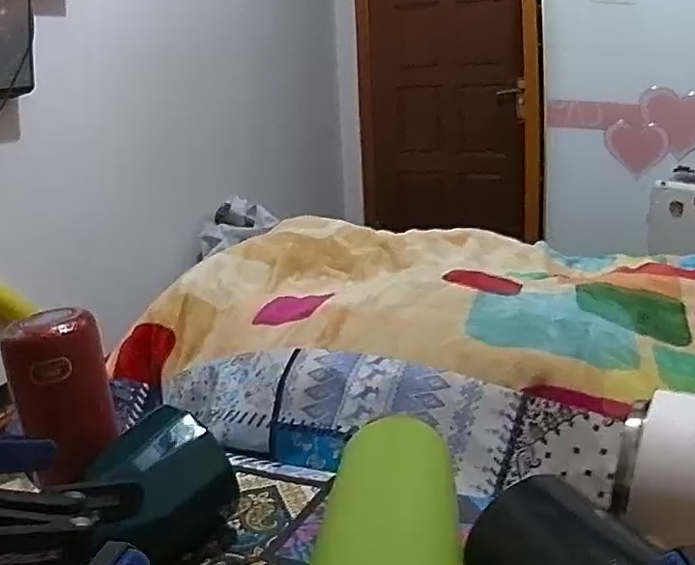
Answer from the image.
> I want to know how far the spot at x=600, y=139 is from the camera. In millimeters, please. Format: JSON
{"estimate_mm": 1887}
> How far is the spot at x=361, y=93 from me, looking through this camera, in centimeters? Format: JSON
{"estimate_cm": 282.0}
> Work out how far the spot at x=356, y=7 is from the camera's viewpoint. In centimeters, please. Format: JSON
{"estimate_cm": 272.2}
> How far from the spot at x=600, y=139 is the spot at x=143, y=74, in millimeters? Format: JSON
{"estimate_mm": 1481}
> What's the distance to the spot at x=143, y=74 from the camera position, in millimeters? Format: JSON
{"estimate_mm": 1656}
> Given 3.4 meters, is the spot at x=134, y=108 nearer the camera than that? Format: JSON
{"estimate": true}
